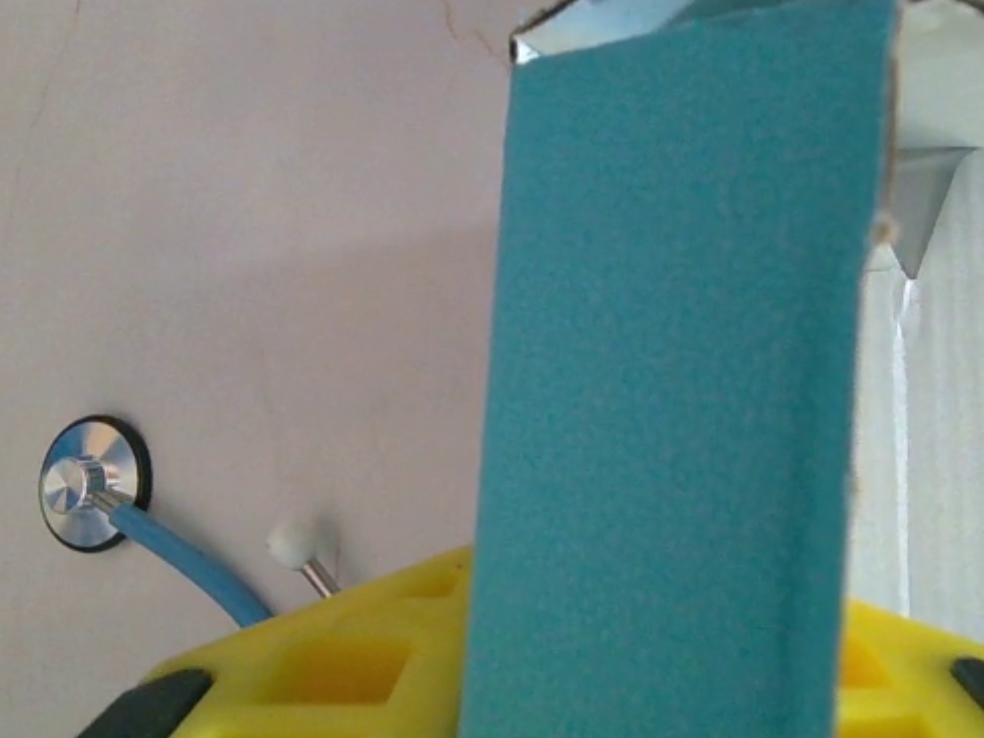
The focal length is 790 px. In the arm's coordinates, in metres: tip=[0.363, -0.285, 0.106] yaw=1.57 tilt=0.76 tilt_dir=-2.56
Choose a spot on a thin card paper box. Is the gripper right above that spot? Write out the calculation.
Thin card paper box: pixel (711, 95)
Spot straight below the gripper: (767, 510)
Gap right in the picture ≈ 0.034 m (measured in the arm's xy plane; from this camera angle, the point appears left of the landing spot)
Gap up in the picture ≈ 0.035 m
Picture right, in the arm's axes = (cos(yaw), sin(yaw)) = (cos(1.57), sin(1.57)) = (0.001, 1.000)
Picture up, in the arm's axes = (-sin(yaw), cos(yaw)) = (-1.000, 0.001)
Move = gap right · picture right + gap up · picture up = 0.034 · (0.001, 1.000) + 0.035 · (-1.000, 0.001) = (-0.035, 0.034) m
Goal = tip + move = (0.363, -0.285) + (-0.035, 0.034) = (0.328, -0.251) m
Length of the move = √((-0.035)² + 0.034²) = 0.049 m
Lined up (within 0.02 m)? 0.049 ≥ 0.02, so no
